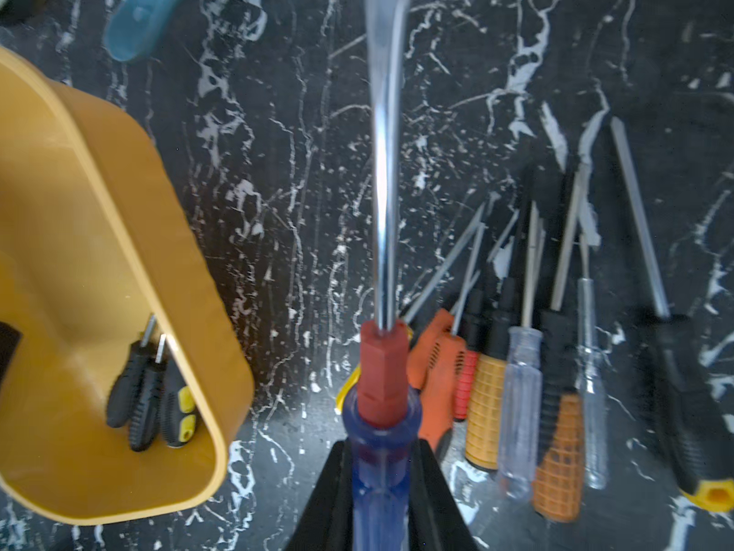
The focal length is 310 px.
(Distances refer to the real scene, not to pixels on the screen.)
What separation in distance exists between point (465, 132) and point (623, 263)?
4.44 inches

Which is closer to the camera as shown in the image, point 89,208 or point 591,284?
point 591,284

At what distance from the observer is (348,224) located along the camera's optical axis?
214 millimetres

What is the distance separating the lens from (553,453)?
15.5 cm

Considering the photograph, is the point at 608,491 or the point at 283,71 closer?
the point at 608,491

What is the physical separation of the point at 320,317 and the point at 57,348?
20.3 cm

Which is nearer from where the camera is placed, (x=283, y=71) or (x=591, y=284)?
(x=591, y=284)

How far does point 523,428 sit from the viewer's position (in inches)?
5.56

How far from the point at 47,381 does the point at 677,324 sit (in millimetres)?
399

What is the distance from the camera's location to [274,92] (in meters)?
0.23

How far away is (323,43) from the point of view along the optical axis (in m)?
0.21

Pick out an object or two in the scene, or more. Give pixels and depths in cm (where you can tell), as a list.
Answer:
- screwdriver (386,267)
- storage box (122,191): 15.6 cm
- desk (289,143): 22.6 cm

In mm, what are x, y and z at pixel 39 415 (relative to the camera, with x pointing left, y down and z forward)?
(231, 93, 230)

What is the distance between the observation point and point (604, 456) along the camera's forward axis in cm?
16.3

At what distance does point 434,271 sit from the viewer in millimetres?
197

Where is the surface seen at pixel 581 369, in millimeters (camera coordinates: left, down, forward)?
(-120, 49, 165)

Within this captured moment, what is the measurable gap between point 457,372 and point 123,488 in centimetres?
24.3

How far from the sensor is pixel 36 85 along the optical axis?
0.14 m
